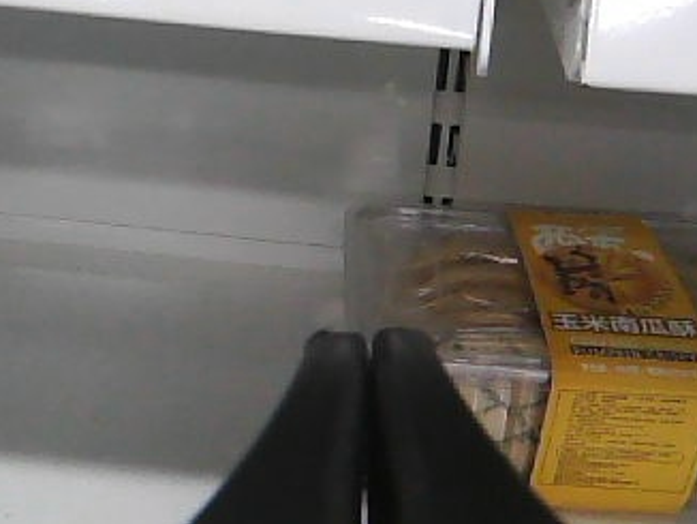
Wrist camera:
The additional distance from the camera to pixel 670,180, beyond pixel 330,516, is 55.3 centimeters.
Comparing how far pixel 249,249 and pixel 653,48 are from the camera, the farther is pixel 249,249.
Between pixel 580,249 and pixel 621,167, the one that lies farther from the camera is pixel 621,167.
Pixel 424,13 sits 24.2 centimeters from the camera.
